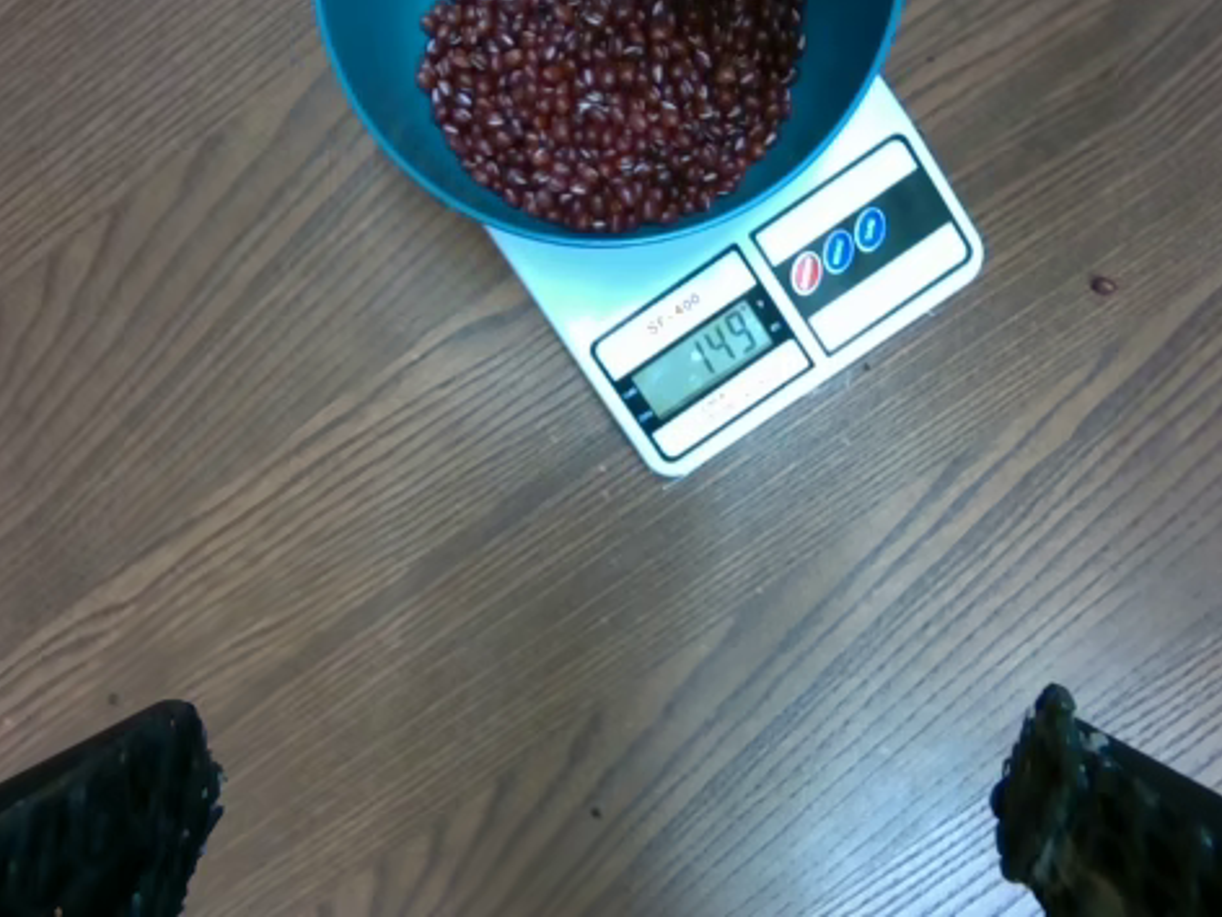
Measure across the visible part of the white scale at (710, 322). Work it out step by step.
True size: about 15.4 cm
Edges: (576, 360), (919, 137)
Size in pixels = sqrt((919 - 576)^2 + (360 - 137)^2) = 409 px
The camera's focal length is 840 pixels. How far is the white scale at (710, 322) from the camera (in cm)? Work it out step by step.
Depth = focal length * true size / size in pixels = 840 * 15.4 / 409 = 31.6 cm
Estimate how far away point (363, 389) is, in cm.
34.5
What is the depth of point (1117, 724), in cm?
33.9
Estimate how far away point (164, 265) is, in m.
0.35
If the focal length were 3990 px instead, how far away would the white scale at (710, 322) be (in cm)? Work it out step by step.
Depth = focal length * true size / size in pixels = 3990 * 15.4 / 409 = 150.2 cm
